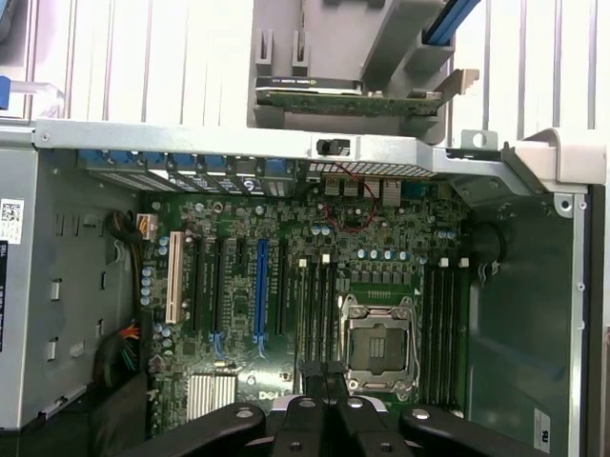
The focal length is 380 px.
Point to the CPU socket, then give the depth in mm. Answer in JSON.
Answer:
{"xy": [379, 345], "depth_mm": 368}

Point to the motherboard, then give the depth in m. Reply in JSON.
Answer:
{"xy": [285, 286], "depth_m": 0.367}

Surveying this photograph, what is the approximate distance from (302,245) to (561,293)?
21.5 cm

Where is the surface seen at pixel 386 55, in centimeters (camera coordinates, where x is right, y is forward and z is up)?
(7.5, 34.3, 16.3)

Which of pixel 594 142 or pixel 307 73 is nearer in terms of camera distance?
pixel 594 142

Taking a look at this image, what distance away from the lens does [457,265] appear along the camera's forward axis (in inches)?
14.38

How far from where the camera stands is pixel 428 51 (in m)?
0.360

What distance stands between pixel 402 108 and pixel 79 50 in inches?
12.84

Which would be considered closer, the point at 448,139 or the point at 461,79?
the point at 461,79

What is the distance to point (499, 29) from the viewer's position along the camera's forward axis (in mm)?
400

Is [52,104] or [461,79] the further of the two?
[461,79]

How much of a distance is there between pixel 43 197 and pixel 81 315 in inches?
3.81

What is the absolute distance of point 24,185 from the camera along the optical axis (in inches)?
8.60

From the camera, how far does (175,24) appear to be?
38.1 centimetres

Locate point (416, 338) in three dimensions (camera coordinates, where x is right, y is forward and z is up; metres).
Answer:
(0.112, 0.371, -0.105)

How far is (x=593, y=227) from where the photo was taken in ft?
0.748

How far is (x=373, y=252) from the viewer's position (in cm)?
36.5

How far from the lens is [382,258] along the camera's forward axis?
37.3cm

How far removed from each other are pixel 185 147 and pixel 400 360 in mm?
283
